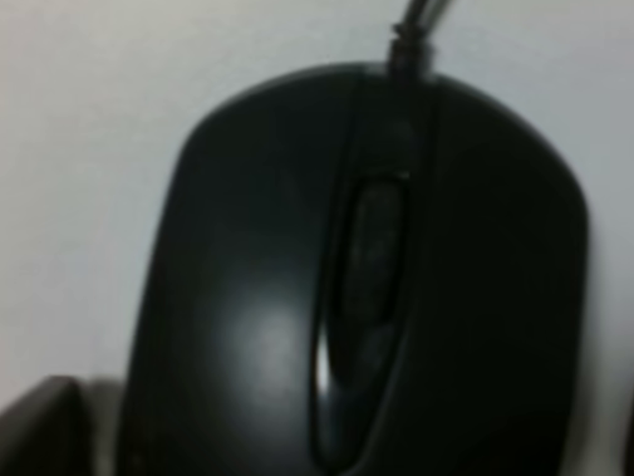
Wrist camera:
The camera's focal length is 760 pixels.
Is it more than 220 mm from the camera to the mouse at pixel x=354, y=312? Return a boolean. false
Pixel x=63, y=126 nearer to the lens than pixel x=391, y=171? Return a boolean. false
What's the 3D distance pixel x=524, y=276 to the mouse at pixel x=354, y=312? Use a full sentence. Between pixel x=524, y=276 and the mouse at pixel x=354, y=312, the distance is 22 mm.
